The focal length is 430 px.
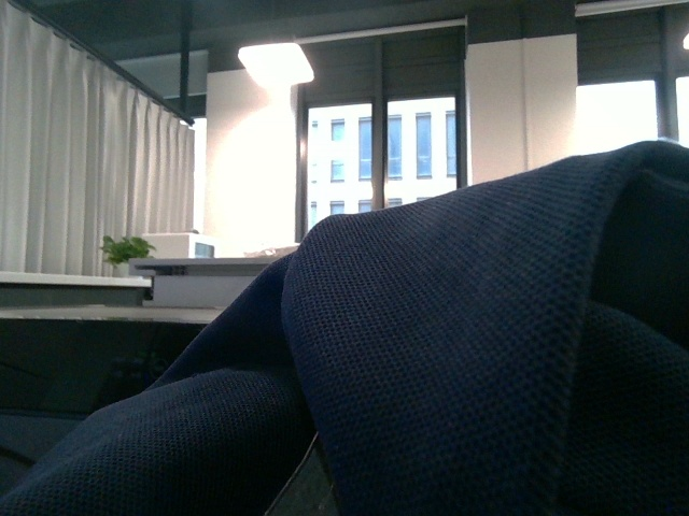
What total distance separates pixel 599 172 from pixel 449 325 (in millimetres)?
32

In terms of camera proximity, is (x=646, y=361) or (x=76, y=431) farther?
(x=76, y=431)

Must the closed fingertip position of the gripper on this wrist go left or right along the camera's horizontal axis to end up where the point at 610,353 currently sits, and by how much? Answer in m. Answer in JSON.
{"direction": "right", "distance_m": 0.032}

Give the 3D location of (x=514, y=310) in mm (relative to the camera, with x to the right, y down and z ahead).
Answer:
(23, 6, 59)

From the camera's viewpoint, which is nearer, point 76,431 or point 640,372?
point 640,372

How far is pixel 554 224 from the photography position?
6.1cm

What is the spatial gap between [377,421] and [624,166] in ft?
0.172

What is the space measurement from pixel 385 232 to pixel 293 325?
23 millimetres

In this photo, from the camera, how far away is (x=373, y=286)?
0.070m

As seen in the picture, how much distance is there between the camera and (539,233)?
0.062m

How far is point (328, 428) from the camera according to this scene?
62 millimetres

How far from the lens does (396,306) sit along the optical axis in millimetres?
67

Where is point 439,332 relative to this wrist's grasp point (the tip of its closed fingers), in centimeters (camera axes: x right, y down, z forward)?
(0.6, -1.2, -3.8)

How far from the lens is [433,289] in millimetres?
66

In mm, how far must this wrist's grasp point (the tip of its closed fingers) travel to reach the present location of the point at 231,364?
34

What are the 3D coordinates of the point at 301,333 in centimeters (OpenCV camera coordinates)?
(-0.7, 1.1, 6.9)

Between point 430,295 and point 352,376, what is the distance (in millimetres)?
17

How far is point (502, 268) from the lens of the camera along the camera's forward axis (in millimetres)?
62

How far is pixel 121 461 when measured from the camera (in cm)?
7.0

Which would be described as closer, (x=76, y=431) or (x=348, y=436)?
(x=348, y=436)

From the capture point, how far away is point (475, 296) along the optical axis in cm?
6.2

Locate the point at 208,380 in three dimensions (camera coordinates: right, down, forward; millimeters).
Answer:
(-28, 24, 87)

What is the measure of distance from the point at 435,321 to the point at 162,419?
5.2 cm
